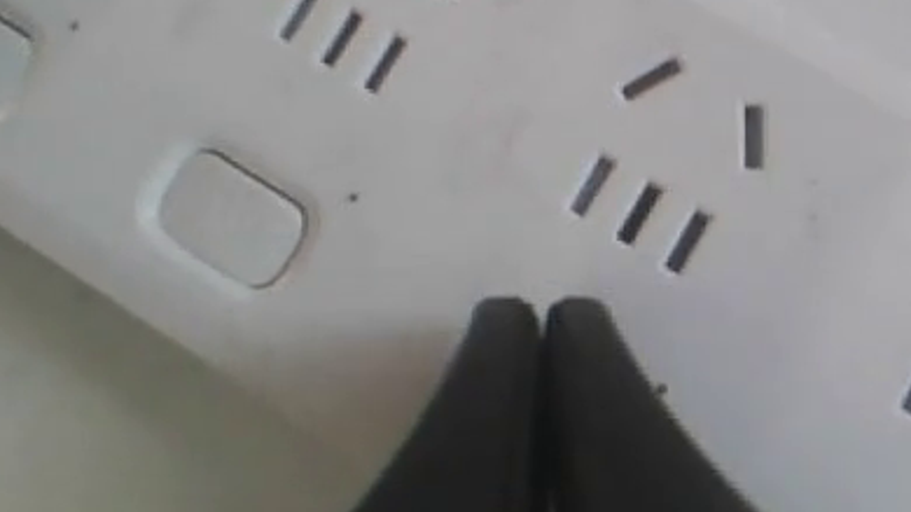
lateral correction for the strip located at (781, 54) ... right
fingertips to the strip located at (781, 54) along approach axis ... 2.1 centimetres
